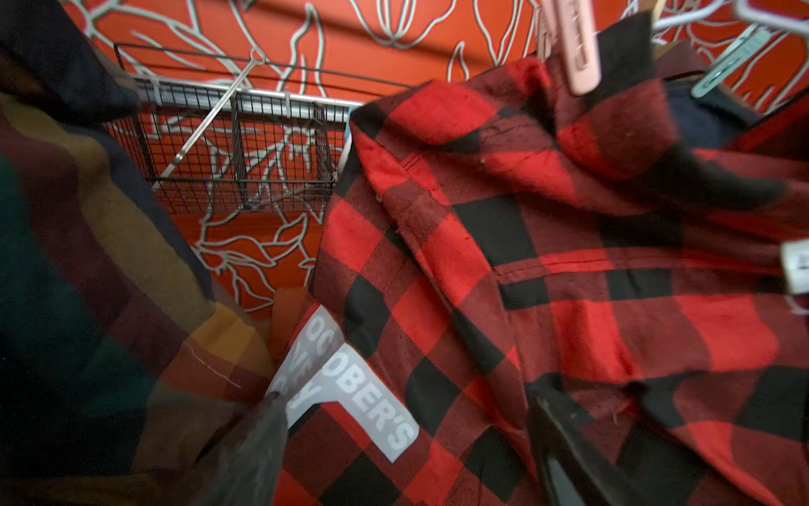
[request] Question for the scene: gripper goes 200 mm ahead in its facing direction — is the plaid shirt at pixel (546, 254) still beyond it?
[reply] nope
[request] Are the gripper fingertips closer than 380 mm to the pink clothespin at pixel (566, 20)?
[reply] yep
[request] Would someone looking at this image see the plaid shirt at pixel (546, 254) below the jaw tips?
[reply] Nope.
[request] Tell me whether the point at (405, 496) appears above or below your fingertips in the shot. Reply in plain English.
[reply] The point at (405, 496) appears below the fingertips in the shot.
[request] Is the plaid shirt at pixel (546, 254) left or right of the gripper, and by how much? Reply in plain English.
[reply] The left/right displacement of the plaid shirt at pixel (546, 254) relative to the tool tip is 3.0 in to the right.
